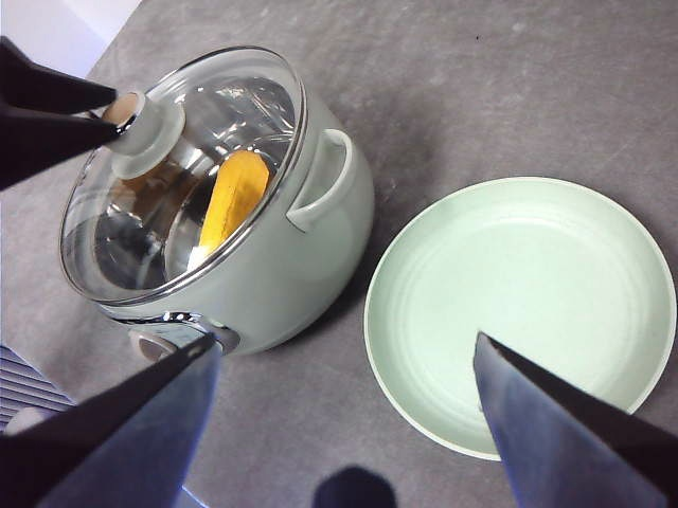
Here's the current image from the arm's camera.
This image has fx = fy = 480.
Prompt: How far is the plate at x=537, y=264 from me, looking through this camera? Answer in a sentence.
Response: I'd say 34.5 centimetres.

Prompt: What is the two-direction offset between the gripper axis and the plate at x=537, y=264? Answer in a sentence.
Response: It's 13.7 centimetres right and 6.0 centimetres down in the gripper's frame.

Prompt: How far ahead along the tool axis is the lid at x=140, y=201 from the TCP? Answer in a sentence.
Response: It's 32.6 centimetres.

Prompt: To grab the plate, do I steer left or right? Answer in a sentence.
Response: I'd say right.

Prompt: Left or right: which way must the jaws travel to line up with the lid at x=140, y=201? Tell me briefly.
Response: left

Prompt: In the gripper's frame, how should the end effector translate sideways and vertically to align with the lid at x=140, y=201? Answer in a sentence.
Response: The sideways and vertical offset from the gripper's axis to the lid at x=140, y=201 is 19.5 centimetres left and 4.7 centimetres down.

